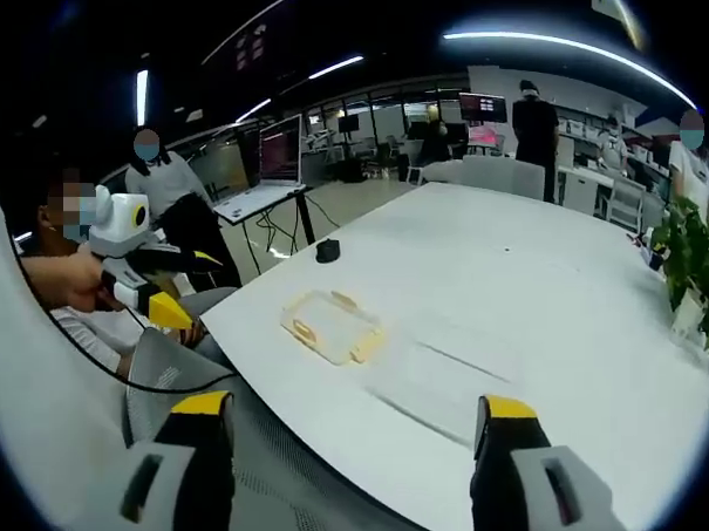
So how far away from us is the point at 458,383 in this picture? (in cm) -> 27.9 centimetres
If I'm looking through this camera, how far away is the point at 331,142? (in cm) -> 477.5 centimetres
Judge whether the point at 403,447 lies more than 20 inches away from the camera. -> No
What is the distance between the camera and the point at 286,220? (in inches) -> 121.9 inches
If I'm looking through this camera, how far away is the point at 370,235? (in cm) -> 70.9 centimetres
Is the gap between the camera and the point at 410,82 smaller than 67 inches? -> No
